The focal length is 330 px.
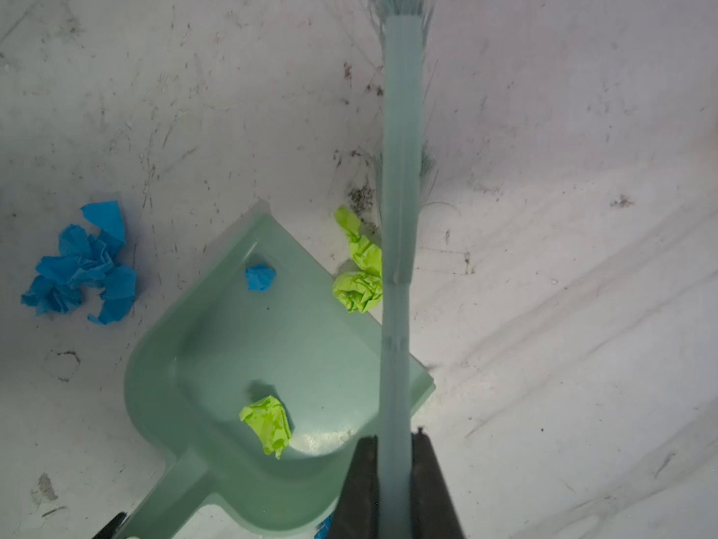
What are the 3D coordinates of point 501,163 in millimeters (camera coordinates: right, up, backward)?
(85, 59, -187)

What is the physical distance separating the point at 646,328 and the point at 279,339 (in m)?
0.232

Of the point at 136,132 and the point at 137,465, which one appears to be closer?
the point at 136,132

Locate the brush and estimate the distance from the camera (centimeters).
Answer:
[396,223], 8.8 centimeters

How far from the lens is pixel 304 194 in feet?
0.660

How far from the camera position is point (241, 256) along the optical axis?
21.0 centimetres

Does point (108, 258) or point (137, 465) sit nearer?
point (108, 258)

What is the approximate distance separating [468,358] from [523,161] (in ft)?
0.387

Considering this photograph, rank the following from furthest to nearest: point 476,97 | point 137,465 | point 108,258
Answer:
1. point 137,465
2. point 108,258
3. point 476,97

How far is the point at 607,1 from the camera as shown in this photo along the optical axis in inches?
6.65

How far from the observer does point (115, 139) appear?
8.15 inches

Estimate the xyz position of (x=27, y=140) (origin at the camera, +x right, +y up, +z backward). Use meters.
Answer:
(-0.192, 0.071, -0.212)

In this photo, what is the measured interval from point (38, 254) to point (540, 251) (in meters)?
0.307

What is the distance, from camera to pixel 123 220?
0.214 m

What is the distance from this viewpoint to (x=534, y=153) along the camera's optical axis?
0.184 m

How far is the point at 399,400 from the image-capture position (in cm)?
8.5

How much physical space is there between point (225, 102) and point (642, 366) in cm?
29.8

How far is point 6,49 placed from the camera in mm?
205
